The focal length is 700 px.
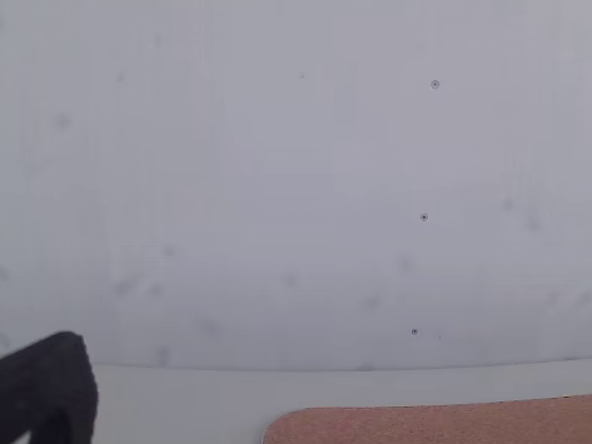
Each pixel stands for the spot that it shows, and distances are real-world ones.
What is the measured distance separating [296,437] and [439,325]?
41.5 centimetres

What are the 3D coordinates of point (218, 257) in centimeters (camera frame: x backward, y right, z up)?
(-78.0, -8.8, -4.0)

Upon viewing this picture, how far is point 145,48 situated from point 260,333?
14.24 inches

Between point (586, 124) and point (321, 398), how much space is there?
0.444m

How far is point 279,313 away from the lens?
810 mm

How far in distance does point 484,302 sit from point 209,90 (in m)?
0.404

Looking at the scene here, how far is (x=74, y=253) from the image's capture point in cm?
78.2

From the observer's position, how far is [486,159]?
72.6 centimetres

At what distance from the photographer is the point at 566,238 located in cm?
76.3

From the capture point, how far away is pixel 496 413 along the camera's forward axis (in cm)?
45.5

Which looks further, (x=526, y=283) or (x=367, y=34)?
(x=526, y=283)

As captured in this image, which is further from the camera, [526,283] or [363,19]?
[526,283]

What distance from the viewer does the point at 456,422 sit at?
0.448 meters

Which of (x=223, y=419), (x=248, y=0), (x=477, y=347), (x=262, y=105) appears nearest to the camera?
(x=223, y=419)

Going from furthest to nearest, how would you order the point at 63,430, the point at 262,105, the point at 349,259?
the point at 349,259
the point at 262,105
the point at 63,430

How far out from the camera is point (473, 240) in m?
0.767

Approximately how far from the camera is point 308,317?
0.811 meters

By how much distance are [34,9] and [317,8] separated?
0.311m

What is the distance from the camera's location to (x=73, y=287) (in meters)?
0.803

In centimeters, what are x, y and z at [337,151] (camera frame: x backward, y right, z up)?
(-72.6, 4.3, 7.4)

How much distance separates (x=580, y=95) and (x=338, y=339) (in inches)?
15.87

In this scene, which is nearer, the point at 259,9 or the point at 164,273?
the point at 259,9

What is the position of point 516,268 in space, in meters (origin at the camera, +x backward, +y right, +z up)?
(-0.781, 0.258, -0.055)
